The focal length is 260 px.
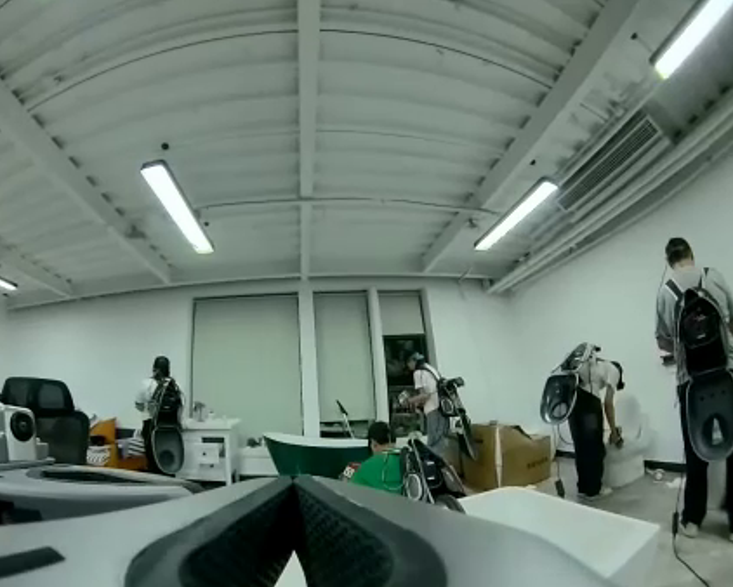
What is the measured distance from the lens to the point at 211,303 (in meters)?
3.375

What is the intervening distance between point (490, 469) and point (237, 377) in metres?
3.225

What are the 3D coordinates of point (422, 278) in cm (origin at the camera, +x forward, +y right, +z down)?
(425.1, 88.2, -23.7)

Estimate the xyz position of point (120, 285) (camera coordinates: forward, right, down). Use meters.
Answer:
(2.836, -3.565, -0.295)

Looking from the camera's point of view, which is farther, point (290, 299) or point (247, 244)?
point (290, 299)

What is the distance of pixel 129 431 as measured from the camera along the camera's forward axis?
7.353 feet

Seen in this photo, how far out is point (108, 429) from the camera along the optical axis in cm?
201.7

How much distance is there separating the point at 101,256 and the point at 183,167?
2.030 metres

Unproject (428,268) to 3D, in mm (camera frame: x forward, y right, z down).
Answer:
(3883, 879, -365)

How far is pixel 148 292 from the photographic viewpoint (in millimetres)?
3093

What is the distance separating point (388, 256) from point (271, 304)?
1.808m

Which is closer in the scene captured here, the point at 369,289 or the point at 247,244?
the point at 247,244

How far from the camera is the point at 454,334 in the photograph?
4.017 m

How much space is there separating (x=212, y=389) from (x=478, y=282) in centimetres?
446.7

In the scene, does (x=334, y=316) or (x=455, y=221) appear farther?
(x=334, y=316)

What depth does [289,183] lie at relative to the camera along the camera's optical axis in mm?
2307

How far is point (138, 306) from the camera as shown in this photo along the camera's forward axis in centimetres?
296.8

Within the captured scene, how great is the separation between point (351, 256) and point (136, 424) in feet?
12.756

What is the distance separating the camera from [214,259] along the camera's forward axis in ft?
10.324

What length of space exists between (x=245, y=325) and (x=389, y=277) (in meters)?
2.286

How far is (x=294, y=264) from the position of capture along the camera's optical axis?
3579mm
